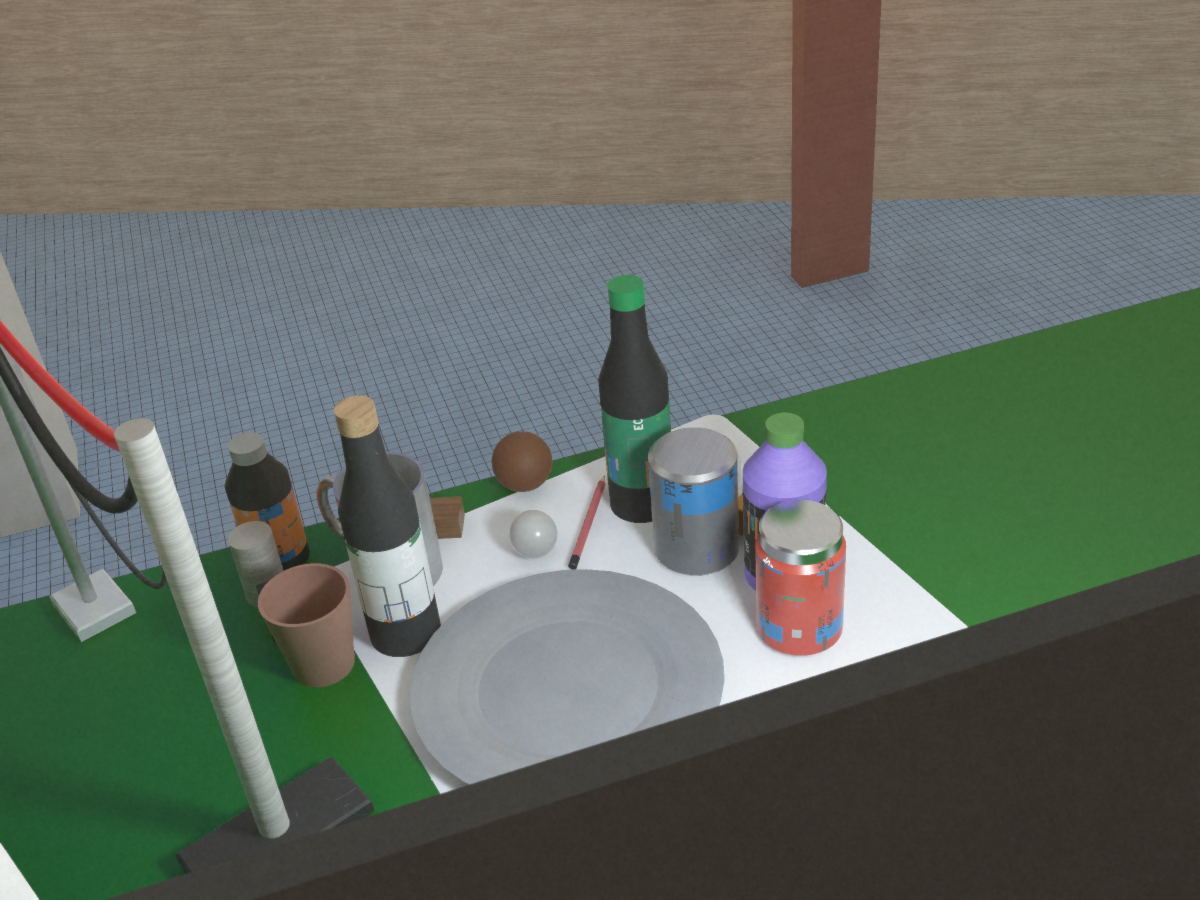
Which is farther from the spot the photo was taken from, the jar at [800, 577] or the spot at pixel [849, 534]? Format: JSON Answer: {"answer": "spot at pixel [849, 534]"}
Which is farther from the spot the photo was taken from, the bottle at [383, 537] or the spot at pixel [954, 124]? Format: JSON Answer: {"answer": "spot at pixel [954, 124]"}
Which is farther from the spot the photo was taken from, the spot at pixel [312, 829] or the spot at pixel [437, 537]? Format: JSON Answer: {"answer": "spot at pixel [437, 537]"}
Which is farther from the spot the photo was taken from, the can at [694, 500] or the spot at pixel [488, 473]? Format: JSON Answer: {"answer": "spot at pixel [488, 473]"}
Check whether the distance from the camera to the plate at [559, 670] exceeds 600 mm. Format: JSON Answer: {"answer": true}
